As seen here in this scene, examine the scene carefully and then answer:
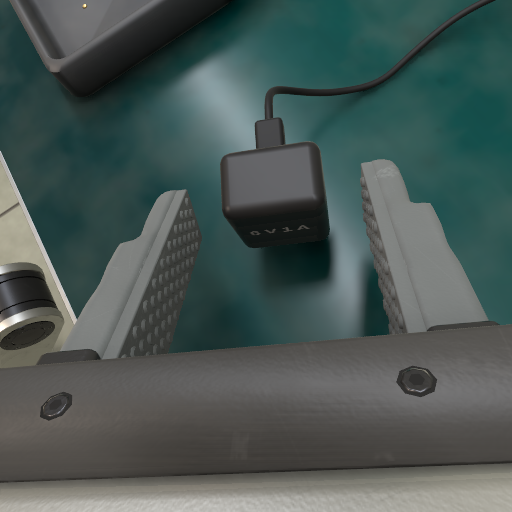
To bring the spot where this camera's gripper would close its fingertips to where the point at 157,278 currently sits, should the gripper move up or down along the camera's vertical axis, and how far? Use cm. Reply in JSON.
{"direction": "down", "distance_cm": 2.4}

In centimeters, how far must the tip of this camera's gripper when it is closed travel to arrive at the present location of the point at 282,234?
1.7

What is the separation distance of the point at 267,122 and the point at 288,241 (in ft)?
0.145

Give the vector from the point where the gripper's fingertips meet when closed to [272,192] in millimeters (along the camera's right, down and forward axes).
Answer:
(-1, -2, -7)

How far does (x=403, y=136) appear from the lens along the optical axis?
0.204 meters

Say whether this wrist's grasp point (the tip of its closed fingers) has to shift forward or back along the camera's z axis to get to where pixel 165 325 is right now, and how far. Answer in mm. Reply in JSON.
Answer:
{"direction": "back", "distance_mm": 35}

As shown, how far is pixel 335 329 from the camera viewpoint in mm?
187

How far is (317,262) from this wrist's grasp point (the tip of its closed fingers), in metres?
0.053

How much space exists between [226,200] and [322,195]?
0.031m

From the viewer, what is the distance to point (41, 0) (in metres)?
0.255

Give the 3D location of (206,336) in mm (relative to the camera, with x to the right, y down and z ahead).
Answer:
(-21, 35, 197)

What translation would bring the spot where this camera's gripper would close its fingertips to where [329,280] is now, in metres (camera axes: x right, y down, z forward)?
(0.024, 0.028, 0.041)

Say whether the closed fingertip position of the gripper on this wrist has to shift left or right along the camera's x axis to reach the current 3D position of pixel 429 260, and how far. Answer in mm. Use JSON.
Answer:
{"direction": "right", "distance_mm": 30}

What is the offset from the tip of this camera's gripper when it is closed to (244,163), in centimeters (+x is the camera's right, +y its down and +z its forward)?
(-1.0, -1.2, -0.3)

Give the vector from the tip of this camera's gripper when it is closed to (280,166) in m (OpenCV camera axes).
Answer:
(0.001, -0.011, -0.005)

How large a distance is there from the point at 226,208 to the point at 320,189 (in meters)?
0.030

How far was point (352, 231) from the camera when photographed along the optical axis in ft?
0.645

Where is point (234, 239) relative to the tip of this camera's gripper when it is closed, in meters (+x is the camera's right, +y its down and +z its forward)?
(-0.016, 0.010, 0.055)

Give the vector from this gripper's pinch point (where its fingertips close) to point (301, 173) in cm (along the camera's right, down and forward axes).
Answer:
(0.8, -0.8, -0.8)

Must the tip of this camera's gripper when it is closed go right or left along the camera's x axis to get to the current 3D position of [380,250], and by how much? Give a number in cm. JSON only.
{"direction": "right", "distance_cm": 2.3}
